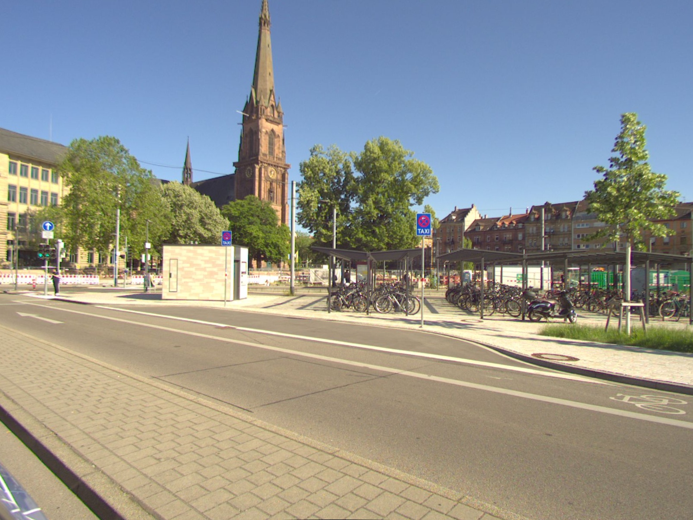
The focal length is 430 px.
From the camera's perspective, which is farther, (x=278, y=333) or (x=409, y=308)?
(x=409, y=308)

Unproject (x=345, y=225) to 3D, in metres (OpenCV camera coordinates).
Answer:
(-0.11, -4.92, 62.76)

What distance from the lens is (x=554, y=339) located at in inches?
431

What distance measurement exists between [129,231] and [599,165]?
72.2 meters

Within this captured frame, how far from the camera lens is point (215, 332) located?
445 inches

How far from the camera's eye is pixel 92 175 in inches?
2400

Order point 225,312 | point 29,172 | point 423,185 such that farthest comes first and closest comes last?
point 29,172
point 423,185
point 225,312

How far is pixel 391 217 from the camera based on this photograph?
222 feet

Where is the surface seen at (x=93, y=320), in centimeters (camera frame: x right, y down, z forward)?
(-811, 187, 1371)

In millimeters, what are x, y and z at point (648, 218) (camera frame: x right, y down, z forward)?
(7419, -999, 10761)

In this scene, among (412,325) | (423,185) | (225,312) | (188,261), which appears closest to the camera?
(412,325)

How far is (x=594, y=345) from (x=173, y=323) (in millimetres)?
11508

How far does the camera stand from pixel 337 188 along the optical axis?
7024cm

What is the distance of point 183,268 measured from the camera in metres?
22.2

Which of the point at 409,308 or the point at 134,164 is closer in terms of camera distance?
the point at 409,308

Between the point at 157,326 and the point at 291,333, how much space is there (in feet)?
13.0

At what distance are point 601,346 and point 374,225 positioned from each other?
172 feet

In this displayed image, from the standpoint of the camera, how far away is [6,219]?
66659 mm

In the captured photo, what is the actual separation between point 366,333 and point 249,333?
304 cm

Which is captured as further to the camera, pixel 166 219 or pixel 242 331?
pixel 166 219

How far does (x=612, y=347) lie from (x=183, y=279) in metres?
19.0

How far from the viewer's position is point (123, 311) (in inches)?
677

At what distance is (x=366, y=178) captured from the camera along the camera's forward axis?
6015 cm
